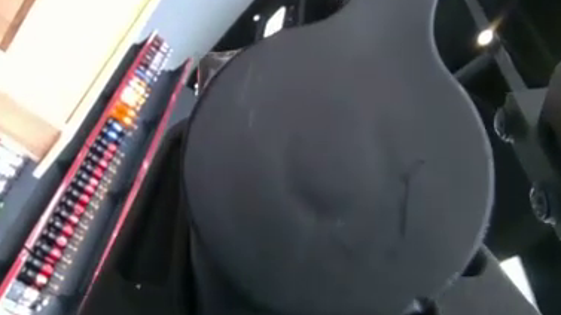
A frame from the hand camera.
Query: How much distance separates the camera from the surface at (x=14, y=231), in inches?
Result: About 83.2 inches.
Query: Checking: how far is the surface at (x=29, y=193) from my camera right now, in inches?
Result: Maybe 89.6 inches.
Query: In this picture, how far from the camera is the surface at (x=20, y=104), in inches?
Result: Approximately 34.6 inches.
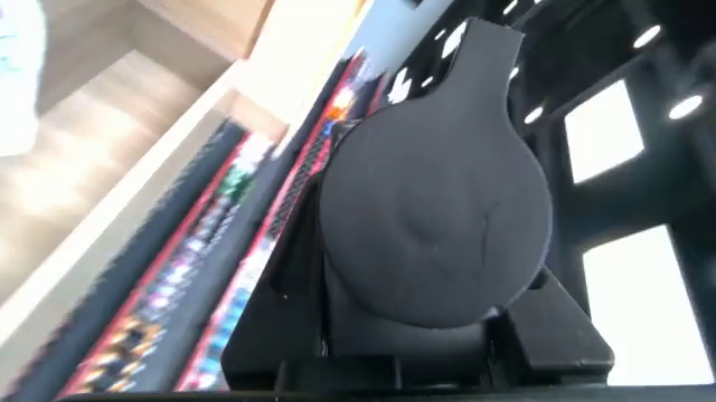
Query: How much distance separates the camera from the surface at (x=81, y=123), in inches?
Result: About 27.8 inches.
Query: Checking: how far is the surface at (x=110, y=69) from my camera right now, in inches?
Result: Maybe 31.2 inches.
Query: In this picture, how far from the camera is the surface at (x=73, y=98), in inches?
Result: Approximately 28.3 inches.
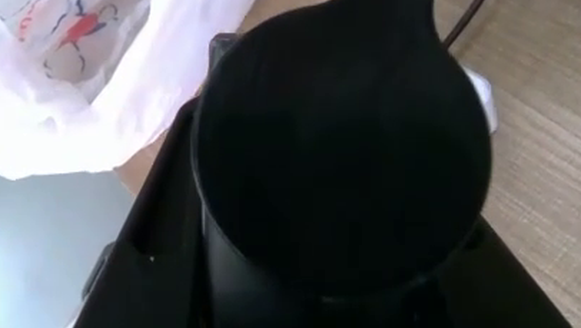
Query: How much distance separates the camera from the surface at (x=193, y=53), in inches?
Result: About 11.6 inches.
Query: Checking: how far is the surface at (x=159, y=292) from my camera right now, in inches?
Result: Maybe 3.0 inches.
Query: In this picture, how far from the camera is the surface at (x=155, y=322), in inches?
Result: Approximately 2.8 inches.
